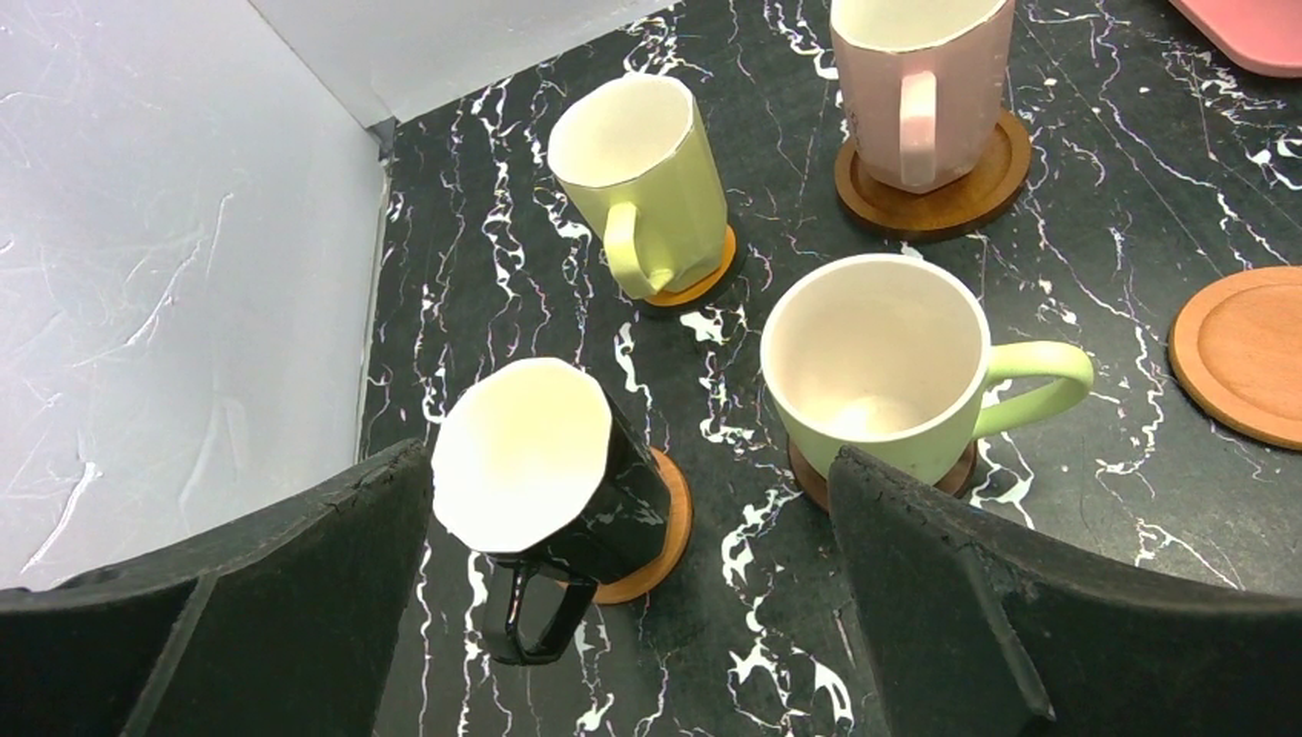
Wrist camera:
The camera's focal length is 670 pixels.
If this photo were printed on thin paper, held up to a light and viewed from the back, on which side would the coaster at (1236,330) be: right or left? Left.
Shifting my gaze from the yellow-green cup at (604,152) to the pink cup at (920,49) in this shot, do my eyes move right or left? Right.
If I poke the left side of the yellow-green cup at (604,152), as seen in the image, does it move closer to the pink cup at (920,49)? Yes.
